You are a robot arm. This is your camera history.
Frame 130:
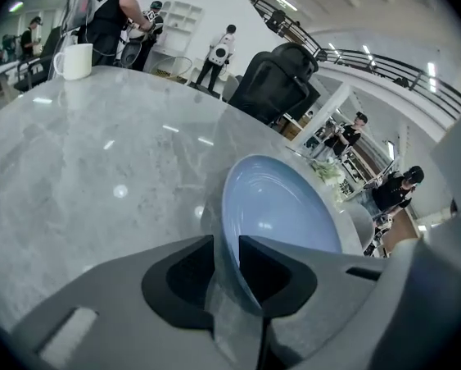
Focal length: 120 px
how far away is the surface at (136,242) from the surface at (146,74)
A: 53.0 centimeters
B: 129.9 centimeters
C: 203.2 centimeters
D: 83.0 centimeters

A: 53.0 centimeters

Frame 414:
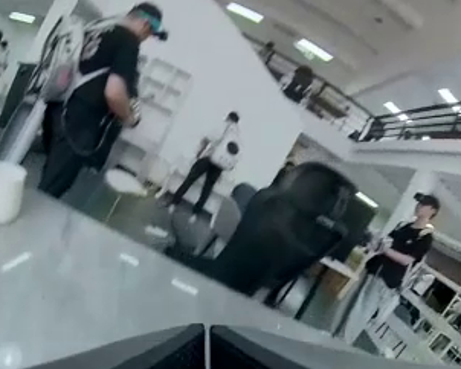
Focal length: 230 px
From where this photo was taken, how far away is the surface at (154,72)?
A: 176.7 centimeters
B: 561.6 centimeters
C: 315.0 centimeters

C: 315.0 centimeters

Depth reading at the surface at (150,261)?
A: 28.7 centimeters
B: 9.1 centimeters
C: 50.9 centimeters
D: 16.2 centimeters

C: 50.9 centimeters

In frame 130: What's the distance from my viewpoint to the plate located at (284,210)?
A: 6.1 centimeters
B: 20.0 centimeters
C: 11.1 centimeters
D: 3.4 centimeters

B: 20.0 centimeters

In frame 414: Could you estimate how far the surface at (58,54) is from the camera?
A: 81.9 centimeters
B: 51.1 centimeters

A: 81.9 centimeters

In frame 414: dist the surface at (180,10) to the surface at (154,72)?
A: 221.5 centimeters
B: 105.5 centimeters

B: 105.5 centimeters

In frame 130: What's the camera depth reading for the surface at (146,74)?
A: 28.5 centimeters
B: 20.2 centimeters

A: 28.5 centimeters

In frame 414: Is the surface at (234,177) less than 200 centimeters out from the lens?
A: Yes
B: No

B: No

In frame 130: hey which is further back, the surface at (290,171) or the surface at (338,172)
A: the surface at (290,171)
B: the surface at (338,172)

B: the surface at (338,172)

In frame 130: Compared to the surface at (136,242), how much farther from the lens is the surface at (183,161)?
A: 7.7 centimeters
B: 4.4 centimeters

A: 7.7 centimeters

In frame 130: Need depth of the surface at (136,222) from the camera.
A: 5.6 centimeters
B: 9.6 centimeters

B: 9.6 centimeters

